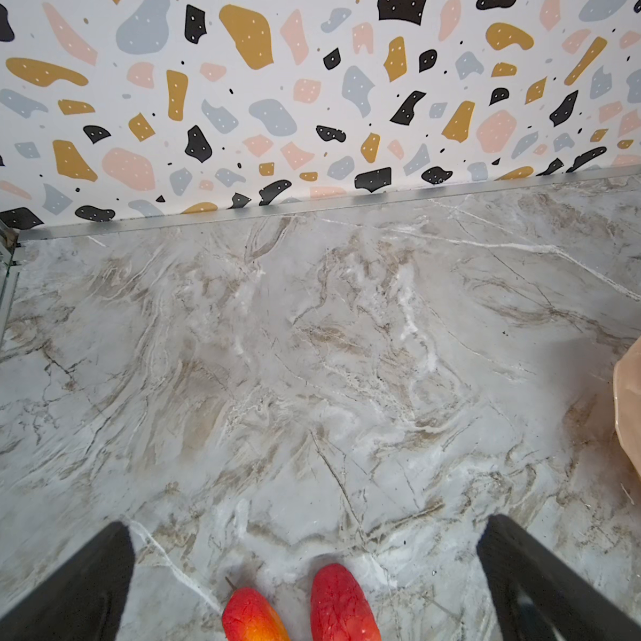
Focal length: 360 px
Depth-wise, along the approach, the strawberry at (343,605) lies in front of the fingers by 0.094 metres.
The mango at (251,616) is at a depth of 0.266 metres.
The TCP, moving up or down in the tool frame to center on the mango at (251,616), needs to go 0.205 metres down.
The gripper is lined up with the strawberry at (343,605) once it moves 0.030 metres to the right and 0.201 metres down.
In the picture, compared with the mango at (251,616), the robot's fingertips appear higher.
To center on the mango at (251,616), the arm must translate left.
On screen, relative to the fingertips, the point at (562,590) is lower.
